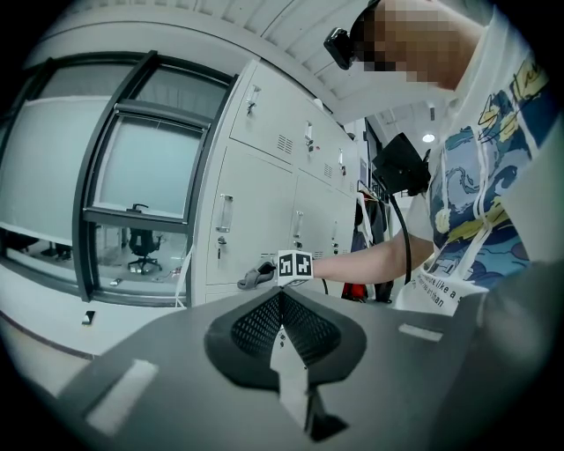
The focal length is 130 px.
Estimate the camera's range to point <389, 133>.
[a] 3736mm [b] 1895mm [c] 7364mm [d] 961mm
a

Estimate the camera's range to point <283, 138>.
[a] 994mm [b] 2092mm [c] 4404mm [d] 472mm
d

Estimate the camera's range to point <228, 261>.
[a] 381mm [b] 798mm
a

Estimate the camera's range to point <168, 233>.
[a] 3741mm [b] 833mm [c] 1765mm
b

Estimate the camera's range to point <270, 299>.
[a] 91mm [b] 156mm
a

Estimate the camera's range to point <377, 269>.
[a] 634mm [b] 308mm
b

